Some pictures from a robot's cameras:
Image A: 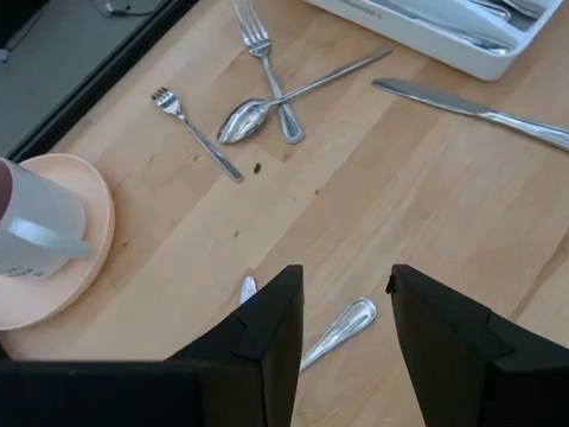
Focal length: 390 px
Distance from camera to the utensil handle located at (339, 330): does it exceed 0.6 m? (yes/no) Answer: no
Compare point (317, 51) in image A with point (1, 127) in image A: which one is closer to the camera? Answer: point (317, 51) in image A
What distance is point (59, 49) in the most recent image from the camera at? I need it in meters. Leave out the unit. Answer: 1.980
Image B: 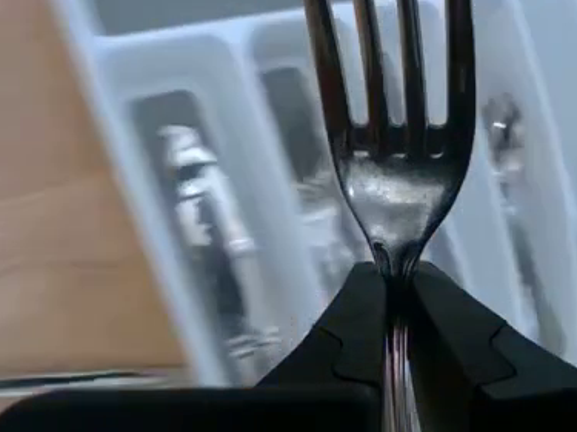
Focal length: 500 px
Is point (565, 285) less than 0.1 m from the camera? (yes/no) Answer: no
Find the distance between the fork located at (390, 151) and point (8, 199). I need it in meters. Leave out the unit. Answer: 0.174
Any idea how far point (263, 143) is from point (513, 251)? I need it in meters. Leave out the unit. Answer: 0.185
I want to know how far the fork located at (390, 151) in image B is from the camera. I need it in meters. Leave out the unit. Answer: 0.100
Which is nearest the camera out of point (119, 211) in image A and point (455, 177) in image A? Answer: point (455, 177) in image A
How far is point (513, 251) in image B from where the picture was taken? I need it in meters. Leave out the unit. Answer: 0.314
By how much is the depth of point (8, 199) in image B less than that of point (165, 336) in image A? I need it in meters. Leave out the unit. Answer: 0.132
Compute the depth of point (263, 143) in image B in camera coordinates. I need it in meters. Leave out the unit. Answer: 0.240
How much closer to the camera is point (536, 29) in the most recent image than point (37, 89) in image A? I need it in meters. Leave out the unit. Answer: 1.581
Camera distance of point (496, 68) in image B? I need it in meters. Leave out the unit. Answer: 0.302
